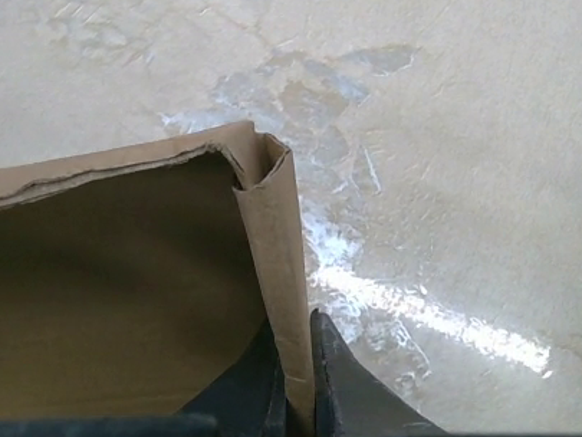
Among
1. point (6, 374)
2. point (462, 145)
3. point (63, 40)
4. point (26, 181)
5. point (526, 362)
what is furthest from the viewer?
point (63, 40)

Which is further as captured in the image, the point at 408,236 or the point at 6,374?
the point at 408,236

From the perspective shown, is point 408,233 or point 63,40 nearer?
point 408,233

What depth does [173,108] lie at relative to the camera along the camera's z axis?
25.8 centimetres

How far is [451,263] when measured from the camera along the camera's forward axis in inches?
9.25

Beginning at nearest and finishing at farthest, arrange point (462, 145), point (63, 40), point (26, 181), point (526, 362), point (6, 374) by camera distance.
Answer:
point (26, 181) → point (6, 374) → point (526, 362) → point (462, 145) → point (63, 40)

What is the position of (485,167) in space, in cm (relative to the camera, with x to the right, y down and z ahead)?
(8.4, -2.2, 24.4)

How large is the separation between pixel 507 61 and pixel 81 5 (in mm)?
198

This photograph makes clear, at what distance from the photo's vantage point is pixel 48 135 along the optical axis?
0.847ft

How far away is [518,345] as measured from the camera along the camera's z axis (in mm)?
226

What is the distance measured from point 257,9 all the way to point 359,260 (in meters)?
0.126

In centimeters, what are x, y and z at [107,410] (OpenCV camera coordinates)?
(-5.4, 5.6, 16.3)

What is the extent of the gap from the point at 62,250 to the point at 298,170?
12.2 cm

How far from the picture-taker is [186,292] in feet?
0.502

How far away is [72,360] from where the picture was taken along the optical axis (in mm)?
157

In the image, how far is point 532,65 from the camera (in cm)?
25.3

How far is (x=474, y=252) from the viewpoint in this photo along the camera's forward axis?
236 mm

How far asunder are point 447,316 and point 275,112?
11.6 centimetres

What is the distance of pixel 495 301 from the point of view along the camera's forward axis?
0.230 m

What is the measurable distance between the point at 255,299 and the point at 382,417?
0.079 meters

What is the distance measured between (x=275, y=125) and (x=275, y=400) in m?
0.180

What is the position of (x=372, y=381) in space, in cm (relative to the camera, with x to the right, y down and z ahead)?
(1.4, 2.8, 9.6)

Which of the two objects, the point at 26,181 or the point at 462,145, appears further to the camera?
the point at 462,145
